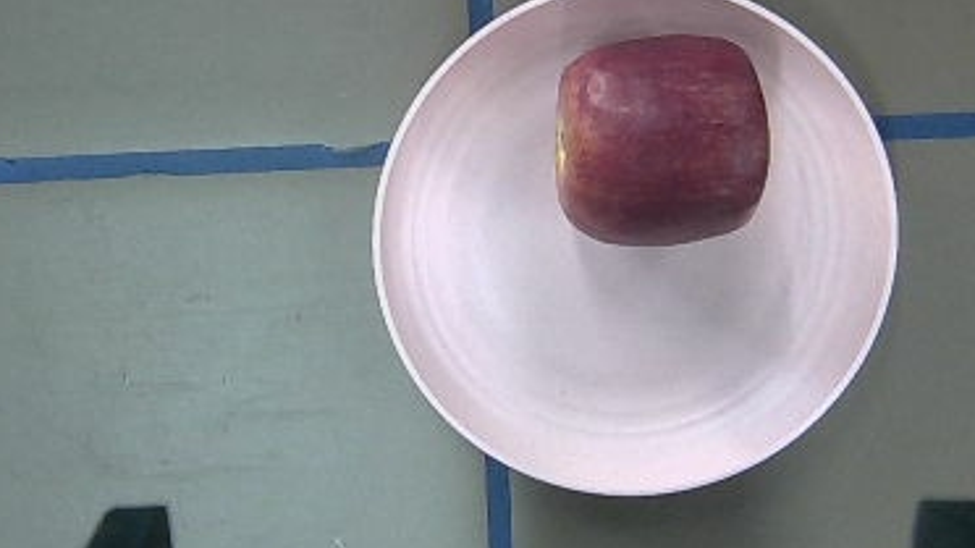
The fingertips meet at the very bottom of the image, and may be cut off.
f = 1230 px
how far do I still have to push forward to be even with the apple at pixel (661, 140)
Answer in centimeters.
The apple at pixel (661, 140) is 24.8 centimeters ahead.
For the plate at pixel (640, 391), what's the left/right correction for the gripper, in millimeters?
Best guess: 57 millimeters right.
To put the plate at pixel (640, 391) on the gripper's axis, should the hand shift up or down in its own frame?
You'd move down.
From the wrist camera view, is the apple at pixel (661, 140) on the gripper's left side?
No
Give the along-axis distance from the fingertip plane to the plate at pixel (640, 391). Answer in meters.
Approx. 0.319 meters.
